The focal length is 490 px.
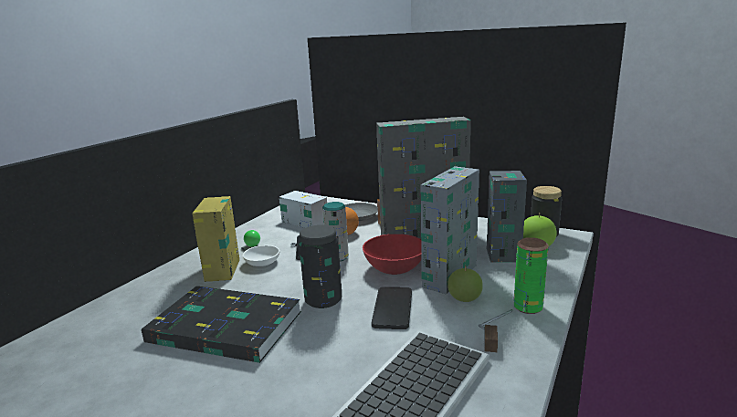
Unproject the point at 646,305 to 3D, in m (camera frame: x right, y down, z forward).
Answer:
(1.258, 0.439, 2.239)

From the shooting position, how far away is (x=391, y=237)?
3.780 ft

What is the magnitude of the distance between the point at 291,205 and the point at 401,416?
802 millimetres

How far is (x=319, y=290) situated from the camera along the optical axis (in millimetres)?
938

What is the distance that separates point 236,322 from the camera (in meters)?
0.87

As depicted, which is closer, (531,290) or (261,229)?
(531,290)

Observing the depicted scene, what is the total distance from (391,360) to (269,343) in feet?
0.70

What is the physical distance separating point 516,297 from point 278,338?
44.1cm

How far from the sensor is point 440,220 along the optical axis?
94.0cm

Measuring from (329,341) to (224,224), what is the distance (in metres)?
0.37

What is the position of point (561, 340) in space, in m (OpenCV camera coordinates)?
(0.323, 0.222, 0.828)

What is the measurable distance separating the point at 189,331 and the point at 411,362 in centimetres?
39.0

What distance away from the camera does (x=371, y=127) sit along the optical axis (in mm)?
1592

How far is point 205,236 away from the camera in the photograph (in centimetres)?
104.8

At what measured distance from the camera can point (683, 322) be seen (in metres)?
2.10

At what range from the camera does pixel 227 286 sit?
106.1 cm

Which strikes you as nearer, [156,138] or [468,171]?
[468,171]

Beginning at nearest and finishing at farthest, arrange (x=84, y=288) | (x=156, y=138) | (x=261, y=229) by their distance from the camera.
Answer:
1. (x=84, y=288)
2. (x=156, y=138)
3. (x=261, y=229)

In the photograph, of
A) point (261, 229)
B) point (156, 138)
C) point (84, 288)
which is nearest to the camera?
point (84, 288)

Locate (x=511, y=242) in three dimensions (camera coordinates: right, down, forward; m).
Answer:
(0.317, 0.075, 1.089)

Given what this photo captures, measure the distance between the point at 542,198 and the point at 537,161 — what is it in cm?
23.0

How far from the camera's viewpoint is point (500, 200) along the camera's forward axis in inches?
41.66
